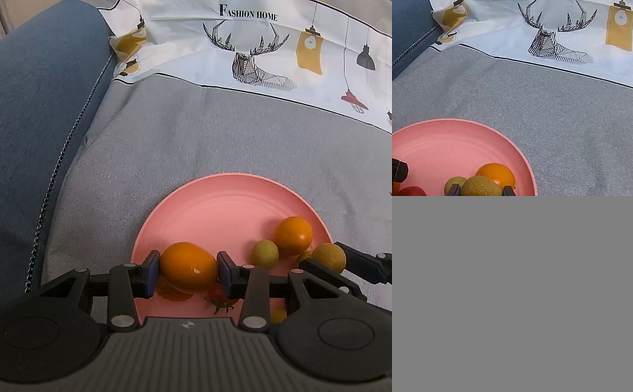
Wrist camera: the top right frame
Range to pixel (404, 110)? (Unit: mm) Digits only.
306
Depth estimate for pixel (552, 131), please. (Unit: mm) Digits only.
287
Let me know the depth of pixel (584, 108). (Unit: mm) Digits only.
319
